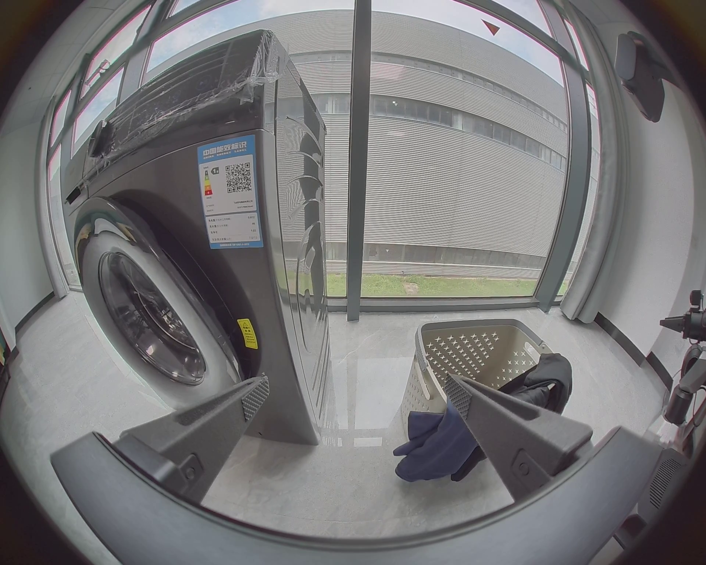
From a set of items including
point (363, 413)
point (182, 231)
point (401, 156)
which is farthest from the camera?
point (401, 156)

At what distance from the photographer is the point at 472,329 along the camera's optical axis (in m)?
0.484

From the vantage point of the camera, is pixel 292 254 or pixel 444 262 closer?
pixel 292 254

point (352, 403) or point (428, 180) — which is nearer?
point (352, 403)

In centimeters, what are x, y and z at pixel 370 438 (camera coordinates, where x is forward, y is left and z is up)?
(48.9, -5.4, -48.3)

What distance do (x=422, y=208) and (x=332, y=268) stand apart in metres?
0.570

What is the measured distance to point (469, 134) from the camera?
72.2 cm

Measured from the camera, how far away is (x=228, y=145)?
13.5 cm

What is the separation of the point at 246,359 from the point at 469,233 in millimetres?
1165

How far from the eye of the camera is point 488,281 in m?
1.120

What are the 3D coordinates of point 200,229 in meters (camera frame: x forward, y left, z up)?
(0.171, 0.165, 0.058)

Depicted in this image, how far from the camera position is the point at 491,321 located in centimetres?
47.7

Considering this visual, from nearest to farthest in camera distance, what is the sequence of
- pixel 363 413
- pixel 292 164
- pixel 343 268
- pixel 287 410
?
pixel 292 164 < pixel 287 410 < pixel 363 413 < pixel 343 268

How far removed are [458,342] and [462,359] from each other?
92mm

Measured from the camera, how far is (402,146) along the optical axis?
2.536 feet

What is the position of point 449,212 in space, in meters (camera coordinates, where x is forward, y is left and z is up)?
(0.921, -0.515, 0.370)

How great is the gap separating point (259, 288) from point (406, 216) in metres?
0.892

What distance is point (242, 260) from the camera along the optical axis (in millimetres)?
189

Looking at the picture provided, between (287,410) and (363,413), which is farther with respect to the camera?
(363,413)

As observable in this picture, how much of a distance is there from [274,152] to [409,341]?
2.986ft

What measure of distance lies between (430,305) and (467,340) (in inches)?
23.67

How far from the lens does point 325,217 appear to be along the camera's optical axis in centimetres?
89.8

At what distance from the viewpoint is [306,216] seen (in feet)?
1.029
